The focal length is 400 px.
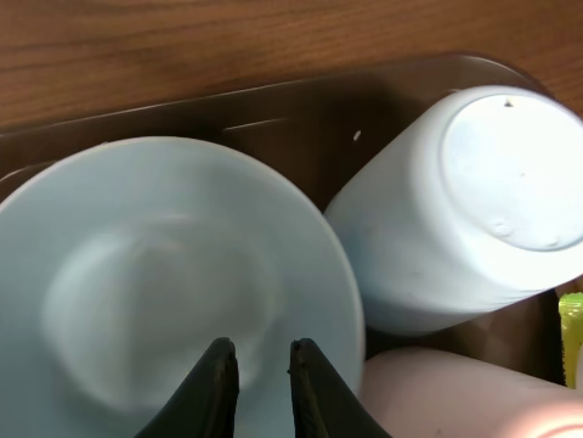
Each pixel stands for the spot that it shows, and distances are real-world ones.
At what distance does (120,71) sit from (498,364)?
0.227m

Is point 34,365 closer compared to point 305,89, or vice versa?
point 34,365

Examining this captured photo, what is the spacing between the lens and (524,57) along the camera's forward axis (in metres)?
0.230

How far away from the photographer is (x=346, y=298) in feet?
0.399

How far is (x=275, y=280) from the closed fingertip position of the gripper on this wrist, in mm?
53

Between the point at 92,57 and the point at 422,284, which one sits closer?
the point at 422,284

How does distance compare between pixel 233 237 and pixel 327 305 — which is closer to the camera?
pixel 327 305

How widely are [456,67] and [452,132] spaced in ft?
0.429

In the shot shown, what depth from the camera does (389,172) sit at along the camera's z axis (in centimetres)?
11.4

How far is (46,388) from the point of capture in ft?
0.416

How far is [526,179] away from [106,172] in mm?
125

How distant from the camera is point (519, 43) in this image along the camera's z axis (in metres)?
0.232

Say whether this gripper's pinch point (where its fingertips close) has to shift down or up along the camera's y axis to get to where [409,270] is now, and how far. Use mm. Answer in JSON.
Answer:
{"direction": "up", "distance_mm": 19}

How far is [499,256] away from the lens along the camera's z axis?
0.326 feet

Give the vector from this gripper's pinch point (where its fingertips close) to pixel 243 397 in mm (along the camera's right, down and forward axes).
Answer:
(-11, 31, 48)

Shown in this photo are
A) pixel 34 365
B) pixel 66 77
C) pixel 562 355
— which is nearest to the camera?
pixel 34 365

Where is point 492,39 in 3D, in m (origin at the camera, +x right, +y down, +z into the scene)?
(0.114, -0.102, 0.231)

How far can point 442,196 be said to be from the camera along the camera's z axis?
4.00 inches

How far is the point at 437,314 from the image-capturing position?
0.130 meters

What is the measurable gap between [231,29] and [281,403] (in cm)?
18.7

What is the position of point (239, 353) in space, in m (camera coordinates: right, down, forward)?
(-0.020, 0.051, 0.148)

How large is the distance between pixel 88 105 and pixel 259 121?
0.086m

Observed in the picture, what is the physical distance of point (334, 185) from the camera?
19.1cm

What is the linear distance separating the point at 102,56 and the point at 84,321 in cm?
13.9

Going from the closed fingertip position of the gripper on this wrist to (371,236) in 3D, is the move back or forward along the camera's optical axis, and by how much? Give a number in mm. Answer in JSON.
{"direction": "forward", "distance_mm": 29}

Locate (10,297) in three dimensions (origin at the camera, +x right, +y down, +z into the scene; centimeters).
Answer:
(-9.3, 2.6, 12.3)

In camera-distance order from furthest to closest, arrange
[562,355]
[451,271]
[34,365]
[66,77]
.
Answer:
[66,77] > [562,355] > [34,365] > [451,271]
